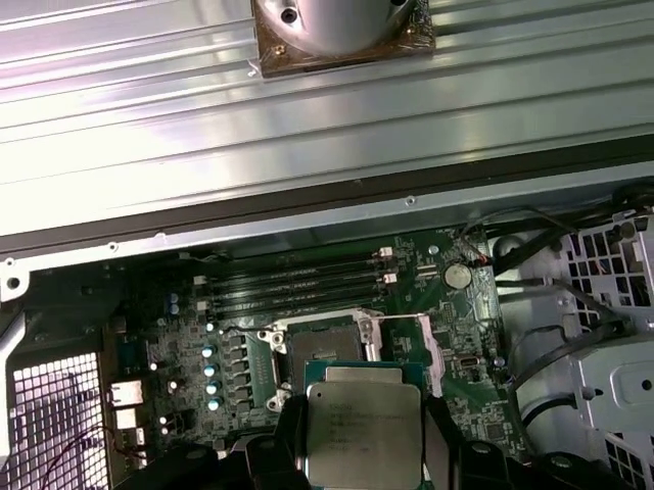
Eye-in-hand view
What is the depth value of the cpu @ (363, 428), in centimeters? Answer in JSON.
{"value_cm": 14.8}

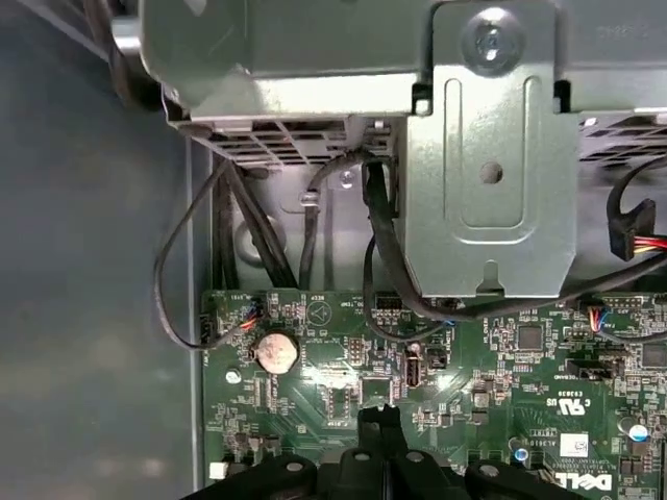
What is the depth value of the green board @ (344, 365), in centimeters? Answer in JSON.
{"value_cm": 20.6}

